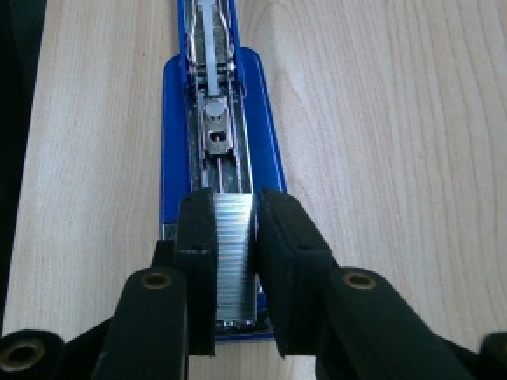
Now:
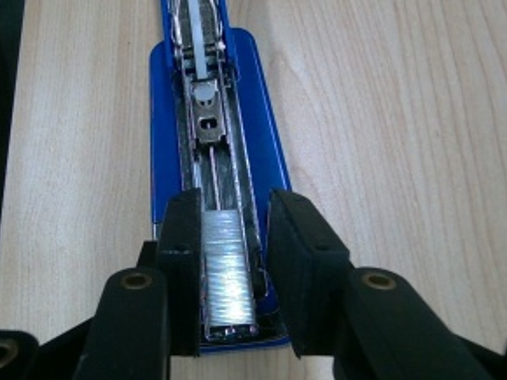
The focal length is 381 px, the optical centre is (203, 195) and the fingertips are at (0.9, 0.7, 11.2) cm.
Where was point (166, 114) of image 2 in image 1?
[178, 125]
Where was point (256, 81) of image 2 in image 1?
[260, 97]
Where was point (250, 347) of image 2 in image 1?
[244, 340]
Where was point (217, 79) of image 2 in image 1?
[227, 97]
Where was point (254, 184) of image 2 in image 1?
[255, 193]
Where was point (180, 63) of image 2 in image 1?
[194, 80]
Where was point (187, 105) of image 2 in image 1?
[199, 119]
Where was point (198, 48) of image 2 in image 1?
[210, 66]
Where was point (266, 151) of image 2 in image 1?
[267, 163]
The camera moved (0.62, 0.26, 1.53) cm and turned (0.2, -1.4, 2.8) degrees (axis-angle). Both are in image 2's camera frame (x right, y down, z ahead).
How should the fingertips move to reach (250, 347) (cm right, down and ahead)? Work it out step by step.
Same point in image 1: (244, 340)
Lens distortion: small, but there's too little parallax to triangulate reliably
Depth ≈ 13.7 cm
Right of the camera = (x − centre x) × depth / focal length = (250 − 203) × 13.7 / 381 = 1.7 cm
Down from the camera = (y − centre y) × depth / focal length = (347 − 195) × 13.7 / 381 = 5.5 cm
From the fingertips = (right, down, depth) − fingertips = (1.7, 5.5, 13.7) − (0.9, 0.7, 11.2) = (0.8, 4.8, 2.5) cm
Would the fingertips close on that exact spot? no
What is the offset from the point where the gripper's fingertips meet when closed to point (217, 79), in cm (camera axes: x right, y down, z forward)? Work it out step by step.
Same point in image 1: (227, 97)
Lens distortion: small
With the camera's turn undone = (227, 97) rotated by (-0.2, 1.4, -2.8) degrees = (232, 97)
Disparity in y = 97 − 79 = 18 px
Pixels from centre = 97 − 195 = -98 px
Depth = (focal length × move down − pixels from centre × move ahead) / disparity = (381 × 0.26 − (-98) × 1.53) / 18 = (99.06 − (-149.94)) / 18 = 249 / 18 = 13.8 cm
Right of the camera = (x − centre x) × depth / focal length = (217 − 203) × 13.8 / 381 = 0.5 cm
Down from the camera = (y − centre y) × depth / focal length = (79 − 195) × 13.8 / 381 = -4.2 cm
From the fingertips = (right, down, depth) − fingertips = (0.5, -4.2, 13.8) − (0.9, 0.7, 11.2) = (-0.4, -4.9, 2.6) cm
Would the fingertips close on that exact spot? no
